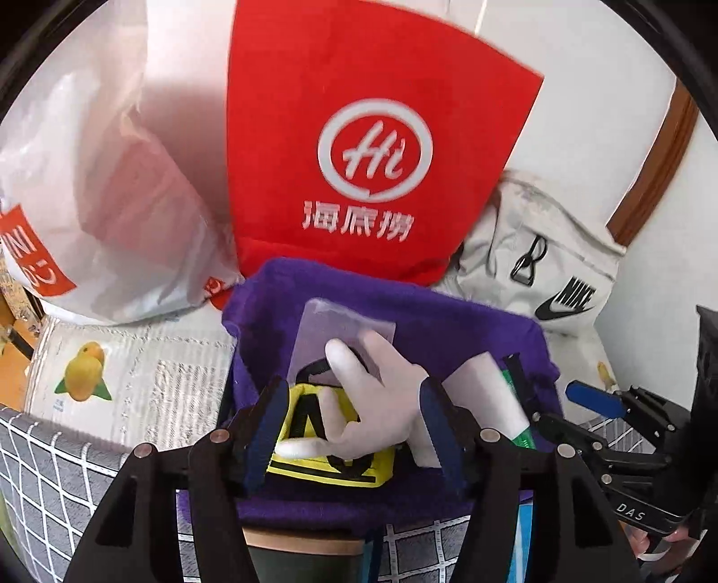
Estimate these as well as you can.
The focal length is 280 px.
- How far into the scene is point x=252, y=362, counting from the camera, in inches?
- About 7.5 inches from the camera.
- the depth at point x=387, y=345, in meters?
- Estimated at 0.198 meters.
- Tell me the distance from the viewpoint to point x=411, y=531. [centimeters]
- Point x=411, y=531 sits about 16.7 centimeters away.
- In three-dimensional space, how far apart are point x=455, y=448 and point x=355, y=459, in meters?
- Somewhere around 0.127 meters.
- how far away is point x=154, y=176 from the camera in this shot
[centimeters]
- I'd estimate 14.5 centimeters.
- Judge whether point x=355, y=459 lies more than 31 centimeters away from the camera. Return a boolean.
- false
